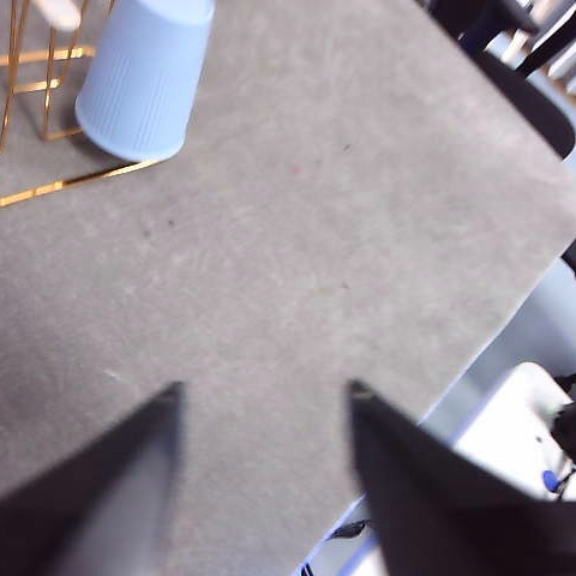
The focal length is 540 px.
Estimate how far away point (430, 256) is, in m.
0.568
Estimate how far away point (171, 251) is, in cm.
43.1
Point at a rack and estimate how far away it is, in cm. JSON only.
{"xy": [28, 191], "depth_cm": 40.4}
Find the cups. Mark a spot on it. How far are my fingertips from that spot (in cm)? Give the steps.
Where the fingertips would meet: pixel (264, 398), depth ≈ 13.3 cm
Cups: pixel (147, 72), depth ≈ 37.0 cm
Ahead = object depth - fingertip depth = 37.0 - 13.3 = 23.7 cm
Right of the fingertips ≈ -7.9 cm
Down from the fingertips ≈ -17.3 cm
Straight-line distance = √(ahead² + right² + down²) = √(23.7² + (-7.9)² + (-17.3)²) = 30.4 cm
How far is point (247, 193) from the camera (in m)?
0.500
